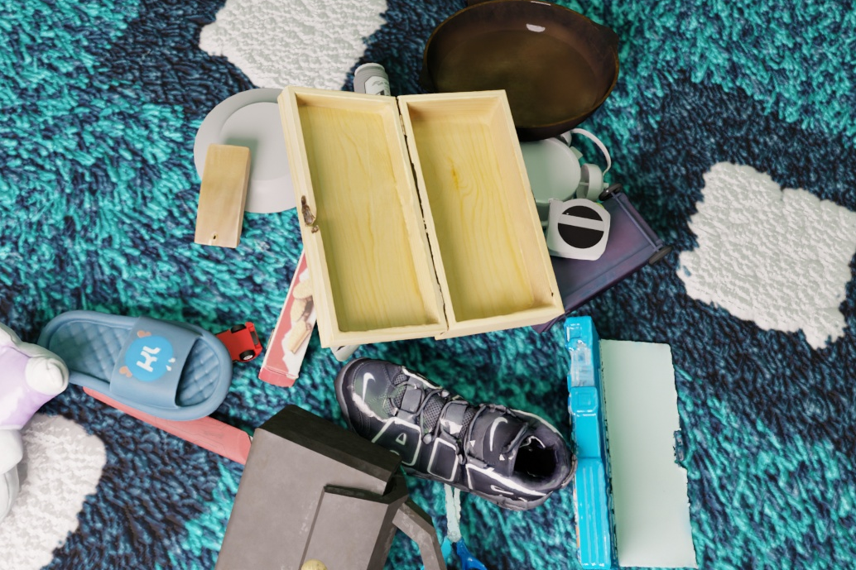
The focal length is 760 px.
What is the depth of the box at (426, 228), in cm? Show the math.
Edge pixels: (281, 93), (563, 310)
Real size across the line of sight ≈ 34.8 cm
Size in pixels = √((563 - 281)² + (310 - 93)²) = 356 px
Distance from the camera = focal length · real size / size in pixels = 760 · 34.8 / 356 = 74.3 cm
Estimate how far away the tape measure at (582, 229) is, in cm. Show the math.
Edge pixels: (546, 229), (610, 229)
Real size across the line of sight ≈ 6.6 cm
Size in pixels = 610 - 546 = 64 px
Distance from the camera = focal length · real size / size in pixels = 760 · 6.6 / 64 = 78.4 cm
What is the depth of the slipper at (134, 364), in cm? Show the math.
Edge pixels: (38, 342), (232, 374)
Real size across the line of sight ≈ 20.1 cm
Size in pixels = √((232 - 38)² + (374 - 342)²) = 197 px
Distance from the camera = focal length · real size / size in pixels = 760 · 20.1 / 197 = 77.5 cm
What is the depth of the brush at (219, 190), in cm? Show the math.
Edge pixels: (230, 144), (216, 245)
Real size across the line of sight ≈ 11.7 cm
Size in pixels = √((230 - 216)² + (245 - 144)²) = 102 px
Distance from the camera = focal length · real size / size in pixels = 760 · 11.7 / 102 = 87.2 cm
